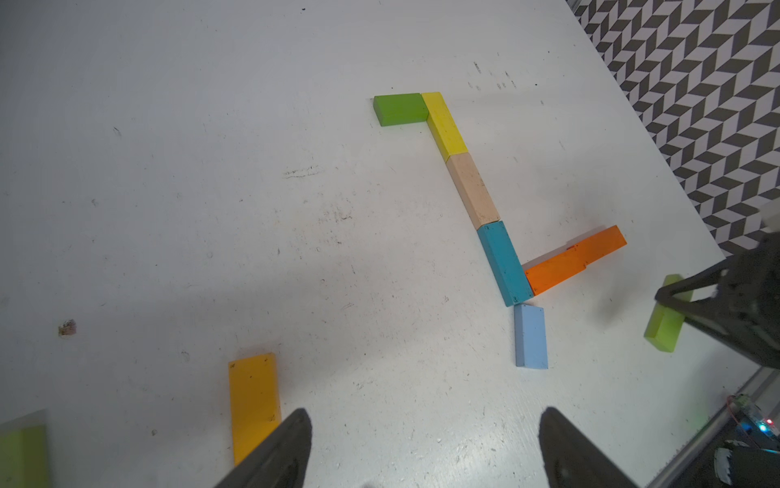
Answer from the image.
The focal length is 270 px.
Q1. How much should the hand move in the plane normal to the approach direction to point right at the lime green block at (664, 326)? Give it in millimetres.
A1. Right by 236 mm, then down by 78 mm

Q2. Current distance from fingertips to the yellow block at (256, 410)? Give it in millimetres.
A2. Approx. 163 mm

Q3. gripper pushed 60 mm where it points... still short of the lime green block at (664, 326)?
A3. Yep

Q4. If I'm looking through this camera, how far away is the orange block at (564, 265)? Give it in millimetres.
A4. Approx. 331 mm

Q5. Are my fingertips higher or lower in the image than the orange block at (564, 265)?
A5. Lower

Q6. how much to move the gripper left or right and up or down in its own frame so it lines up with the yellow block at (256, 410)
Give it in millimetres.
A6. Left by 114 mm, then down by 94 mm

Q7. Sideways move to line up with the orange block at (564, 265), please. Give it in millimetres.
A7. Right by 185 mm

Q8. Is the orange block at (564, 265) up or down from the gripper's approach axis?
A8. Down

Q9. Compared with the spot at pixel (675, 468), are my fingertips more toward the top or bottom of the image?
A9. Top

